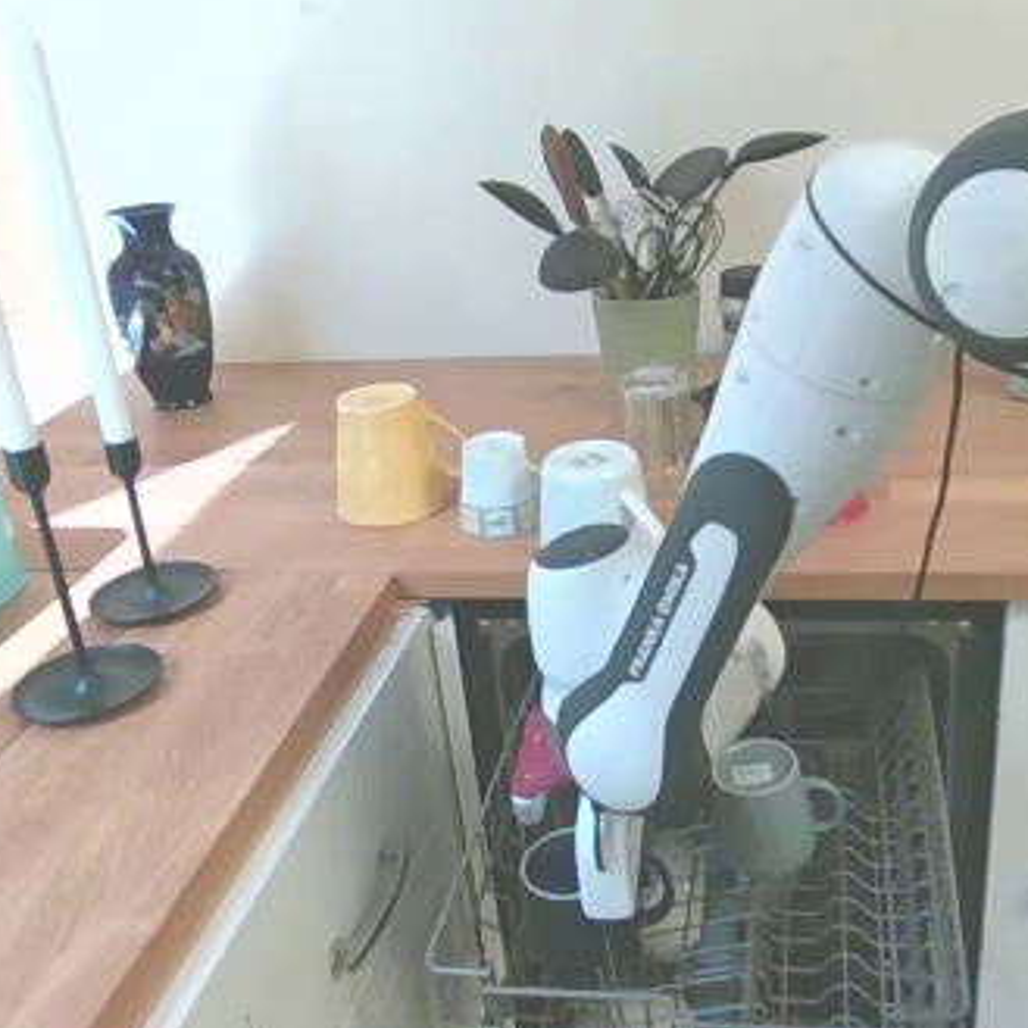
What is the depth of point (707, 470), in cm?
67.4
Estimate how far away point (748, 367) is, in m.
0.672
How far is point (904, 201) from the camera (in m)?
0.601
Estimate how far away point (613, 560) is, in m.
0.821
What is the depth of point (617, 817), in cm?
85.5
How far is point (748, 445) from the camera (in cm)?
66.5
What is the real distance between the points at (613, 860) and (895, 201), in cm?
48.0
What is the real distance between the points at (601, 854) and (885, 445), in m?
0.353
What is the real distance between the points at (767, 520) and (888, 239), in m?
0.157
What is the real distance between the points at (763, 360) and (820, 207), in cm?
8.5
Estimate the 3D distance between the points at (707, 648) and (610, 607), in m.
0.141
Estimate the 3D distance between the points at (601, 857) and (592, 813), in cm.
3.2
